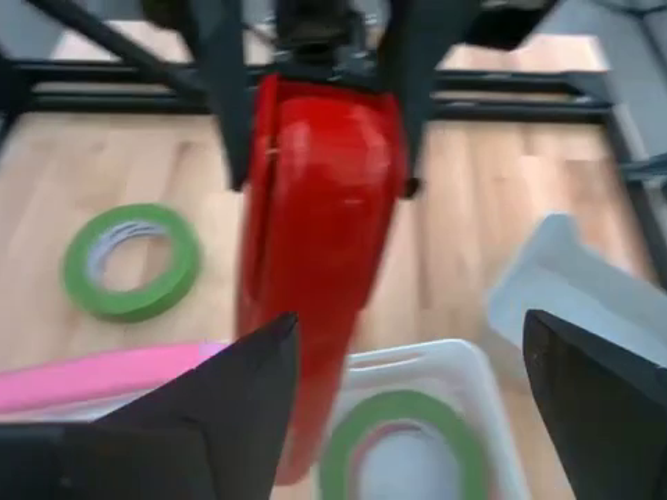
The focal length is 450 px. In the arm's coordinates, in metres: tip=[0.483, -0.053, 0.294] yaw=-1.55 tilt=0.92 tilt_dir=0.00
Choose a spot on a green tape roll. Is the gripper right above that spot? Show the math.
Green tape roll: pixel (146, 220)
Where the gripper would land: (375, 470)
Error right in the picture ≈ -0.232 m
Error up in the picture ≈ 0.225 m
Picture right, in the arm's axes = (cos(yaw), sin(yaw)) = (cos(-1.55), sin(-1.55)) = (0.021, -1.000)
Picture up, in the arm's axes = (-sin(yaw), cos(yaw)) = (1.000, 0.021)
Move = error right × picture right + error up × picture up = -0.232 × (0.021, -1.000) + 0.225 × (1.000, 0.021) = (0.220, 0.237) m
Goal = tip + move = (0.483, -0.053) + (0.220, 0.237) = (0.703, 0.184) m
Distance to move = √(0.220² + 0.237²) = 0.323 m
Lined up (within 0.02 m)? 0.323 ≥ 0.02, so no
